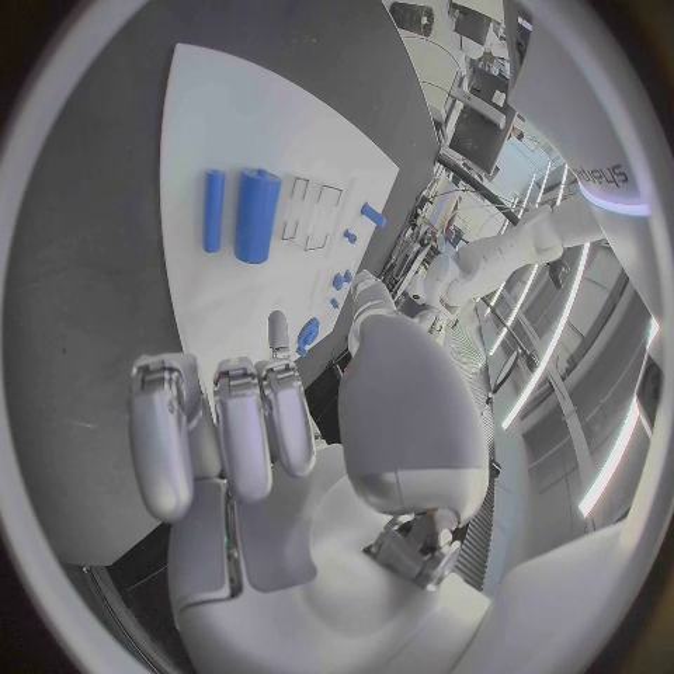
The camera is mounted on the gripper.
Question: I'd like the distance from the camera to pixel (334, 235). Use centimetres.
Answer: About 27.7 cm

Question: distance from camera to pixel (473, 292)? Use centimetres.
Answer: About 36.8 cm

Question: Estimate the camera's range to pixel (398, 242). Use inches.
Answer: About 24.4 in

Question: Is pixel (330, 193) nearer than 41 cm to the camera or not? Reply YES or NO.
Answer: YES

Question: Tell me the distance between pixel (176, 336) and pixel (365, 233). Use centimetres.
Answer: About 35.5 cm

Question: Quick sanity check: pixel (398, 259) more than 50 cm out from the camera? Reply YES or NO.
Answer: YES

